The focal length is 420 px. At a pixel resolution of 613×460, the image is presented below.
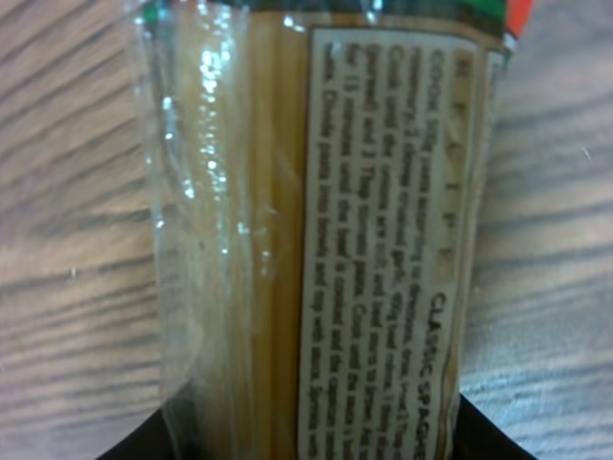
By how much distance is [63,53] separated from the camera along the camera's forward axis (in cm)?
10.7

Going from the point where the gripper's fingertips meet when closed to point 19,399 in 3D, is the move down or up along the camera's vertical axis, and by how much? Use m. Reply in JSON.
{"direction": "down", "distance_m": 0.018}

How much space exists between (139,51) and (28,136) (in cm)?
3.9

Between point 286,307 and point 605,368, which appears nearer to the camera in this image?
point 286,307

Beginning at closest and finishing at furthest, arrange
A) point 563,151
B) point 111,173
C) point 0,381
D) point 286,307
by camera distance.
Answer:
point 286,307
point 563,151
point 111,173
point 0,381

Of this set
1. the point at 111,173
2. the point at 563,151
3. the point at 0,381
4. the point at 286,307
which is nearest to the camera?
the point at 286,307

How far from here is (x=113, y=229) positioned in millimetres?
114

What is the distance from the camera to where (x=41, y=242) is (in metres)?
0.119

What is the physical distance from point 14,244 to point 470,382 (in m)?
0.131

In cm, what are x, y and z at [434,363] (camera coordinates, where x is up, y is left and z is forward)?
(-2.0, -1.9, 6.1)

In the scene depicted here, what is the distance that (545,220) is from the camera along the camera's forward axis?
9.3 centimetres

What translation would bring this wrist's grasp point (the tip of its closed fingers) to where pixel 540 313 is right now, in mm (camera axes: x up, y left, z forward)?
(14, -53, 2)

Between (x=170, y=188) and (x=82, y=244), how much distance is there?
1.24 inches

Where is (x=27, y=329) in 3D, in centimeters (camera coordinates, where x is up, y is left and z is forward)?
(-2.9, 8.2, 12.5)

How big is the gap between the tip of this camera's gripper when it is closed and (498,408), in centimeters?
4.7

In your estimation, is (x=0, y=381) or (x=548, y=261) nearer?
(x=548, y=261)

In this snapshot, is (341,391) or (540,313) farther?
(540,313)

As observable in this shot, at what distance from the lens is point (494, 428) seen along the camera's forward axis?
0.061 meters

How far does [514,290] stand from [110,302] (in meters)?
0.107

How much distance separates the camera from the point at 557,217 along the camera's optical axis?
9.2cm

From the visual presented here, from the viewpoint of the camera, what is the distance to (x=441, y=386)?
6.2 cm

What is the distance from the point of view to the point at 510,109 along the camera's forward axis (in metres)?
0.090

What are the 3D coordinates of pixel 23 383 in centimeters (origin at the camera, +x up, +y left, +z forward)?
(-4.7, 8.6, 12.9)

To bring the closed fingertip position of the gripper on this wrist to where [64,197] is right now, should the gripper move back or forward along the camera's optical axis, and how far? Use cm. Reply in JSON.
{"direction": "forward", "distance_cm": 2.0}

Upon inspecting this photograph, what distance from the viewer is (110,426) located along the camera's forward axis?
127 millimetres

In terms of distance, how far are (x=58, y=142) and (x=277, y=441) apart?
9.6 centimetres
